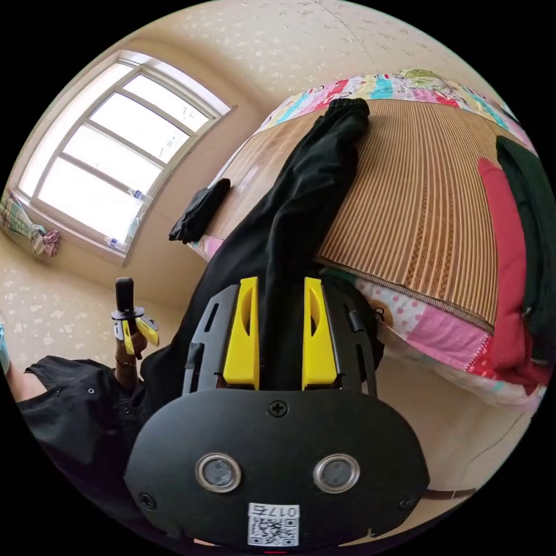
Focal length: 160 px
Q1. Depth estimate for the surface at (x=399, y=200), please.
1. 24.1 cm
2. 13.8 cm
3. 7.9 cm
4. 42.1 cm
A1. 1

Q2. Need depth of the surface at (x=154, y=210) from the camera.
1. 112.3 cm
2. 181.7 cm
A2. 1

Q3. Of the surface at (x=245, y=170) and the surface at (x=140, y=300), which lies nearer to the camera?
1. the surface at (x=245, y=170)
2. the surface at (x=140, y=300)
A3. 1

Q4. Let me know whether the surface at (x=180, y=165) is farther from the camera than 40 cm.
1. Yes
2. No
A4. 1

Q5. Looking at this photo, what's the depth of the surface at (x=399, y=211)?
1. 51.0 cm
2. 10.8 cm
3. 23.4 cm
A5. 3

